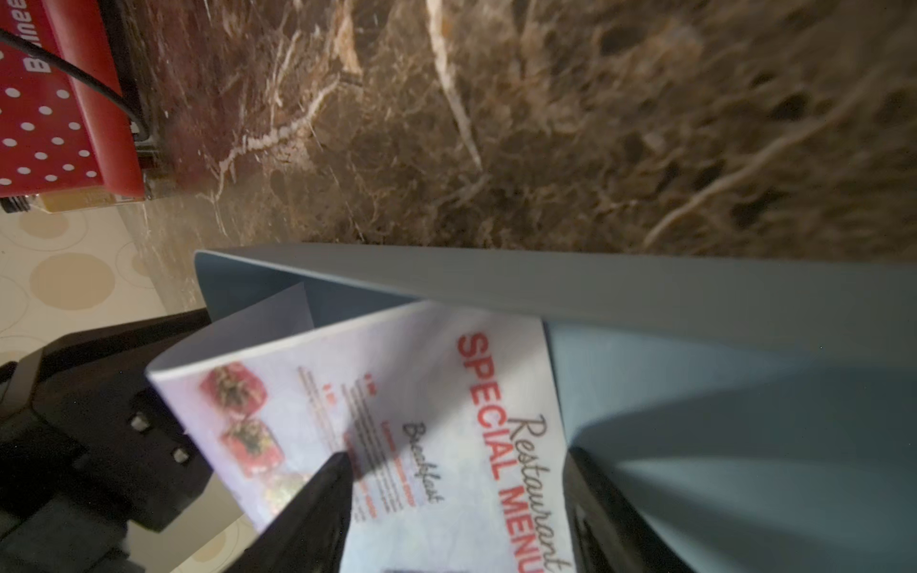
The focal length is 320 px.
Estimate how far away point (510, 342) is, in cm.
8.3
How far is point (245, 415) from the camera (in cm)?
9.5
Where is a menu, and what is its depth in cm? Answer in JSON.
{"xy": [418, 387], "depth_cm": 8.8}
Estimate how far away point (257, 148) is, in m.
0.165
